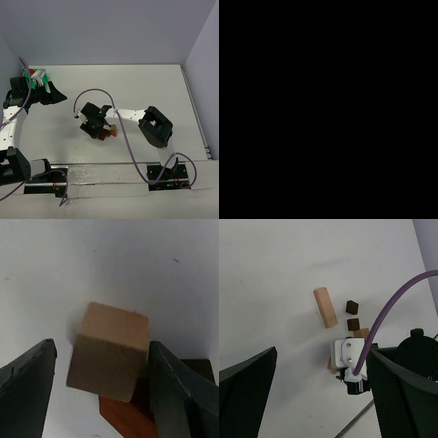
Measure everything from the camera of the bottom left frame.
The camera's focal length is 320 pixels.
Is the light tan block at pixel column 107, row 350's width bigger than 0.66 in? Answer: Yes.
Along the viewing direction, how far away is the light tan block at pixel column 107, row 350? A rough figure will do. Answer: Approximately 5 in.
